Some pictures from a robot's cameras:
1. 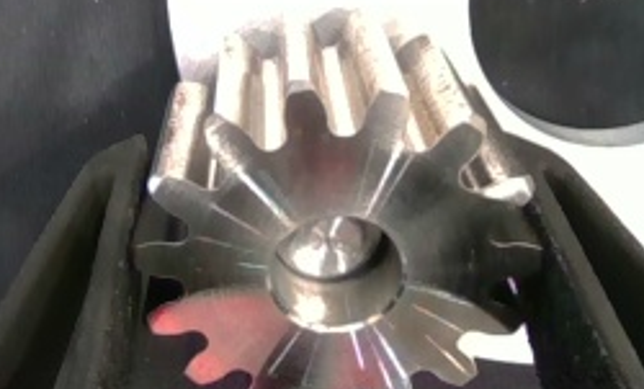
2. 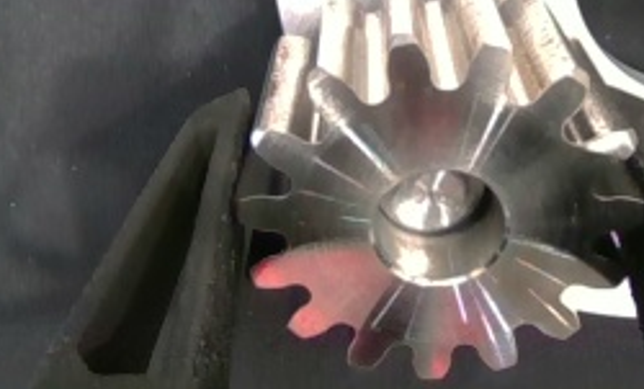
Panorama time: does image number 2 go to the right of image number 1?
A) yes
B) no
B) no
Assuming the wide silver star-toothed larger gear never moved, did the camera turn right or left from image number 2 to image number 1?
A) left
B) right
B) right
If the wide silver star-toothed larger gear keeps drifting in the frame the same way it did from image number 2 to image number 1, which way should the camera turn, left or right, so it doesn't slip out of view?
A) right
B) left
B) left
